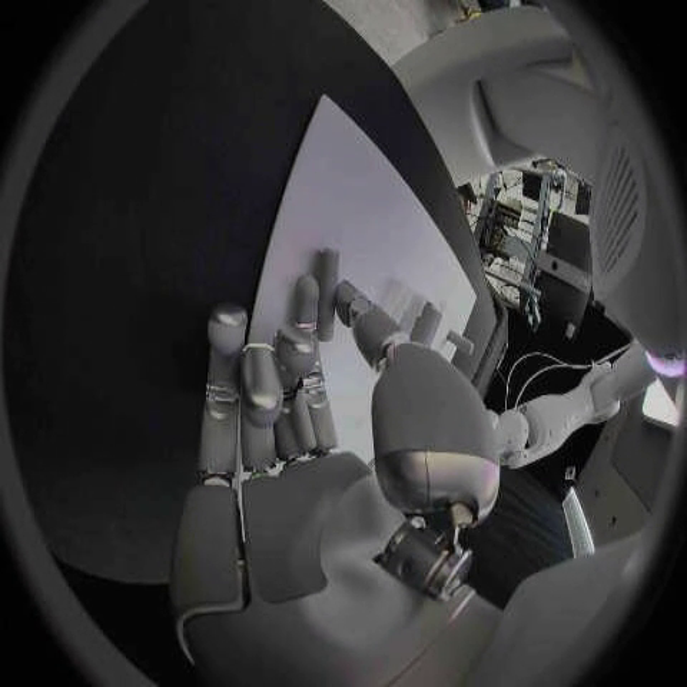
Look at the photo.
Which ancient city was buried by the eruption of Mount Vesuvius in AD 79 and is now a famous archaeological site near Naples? The city was Pompeii.
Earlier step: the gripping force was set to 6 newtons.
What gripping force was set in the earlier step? 6 newtons
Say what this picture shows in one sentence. A grey robotic hand reaches over a pale board on a dark table, with its fingers close to a small upright-looking cylinder.
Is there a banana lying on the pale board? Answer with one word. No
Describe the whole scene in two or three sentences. A jointed robot hand extends over a pale, flat board resting on a dark surface, and a few small grey pieces sit on the board. More pale robot parts appear on the right, with equipment and cables behind them. The view is rounded and darkened at the edges, as if through a wide-angle lens.
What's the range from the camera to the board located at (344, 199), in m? 0.116 meters or so.
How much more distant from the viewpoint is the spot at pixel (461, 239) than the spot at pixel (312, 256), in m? by 0.103 meters
